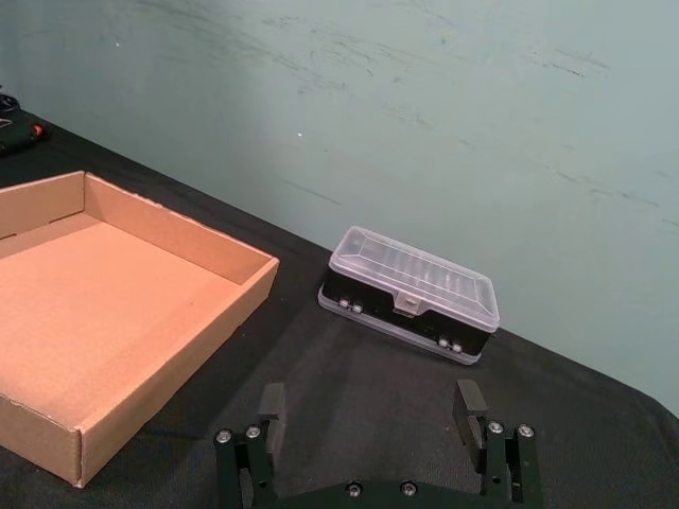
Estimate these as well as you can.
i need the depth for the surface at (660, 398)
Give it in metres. About 0.676 meters
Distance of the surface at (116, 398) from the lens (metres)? About 0.193 meters
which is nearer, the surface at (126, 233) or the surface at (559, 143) The surface at (126, 233)
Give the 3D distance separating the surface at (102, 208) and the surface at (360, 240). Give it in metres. About 0.240 meters
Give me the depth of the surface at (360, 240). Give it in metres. About 0.407 meters
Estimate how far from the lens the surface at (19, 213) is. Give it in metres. About 0.327 meters
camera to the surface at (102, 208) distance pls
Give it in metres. About 0.379 meters
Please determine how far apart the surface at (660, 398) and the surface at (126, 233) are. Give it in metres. About 0.817 meters
